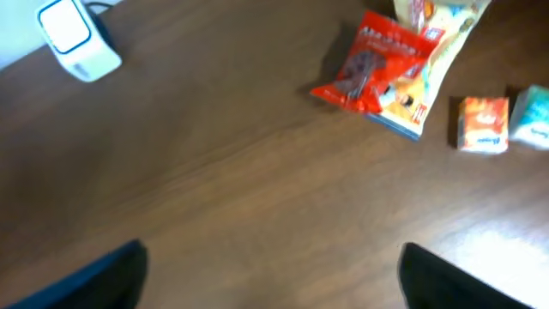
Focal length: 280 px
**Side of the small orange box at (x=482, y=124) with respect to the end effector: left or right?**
right

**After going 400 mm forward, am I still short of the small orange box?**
no

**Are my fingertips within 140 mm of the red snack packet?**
no

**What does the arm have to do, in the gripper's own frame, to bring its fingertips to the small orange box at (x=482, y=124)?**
289 mm right, 51 mm down and 294 mm forward

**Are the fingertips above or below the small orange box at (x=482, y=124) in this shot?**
below

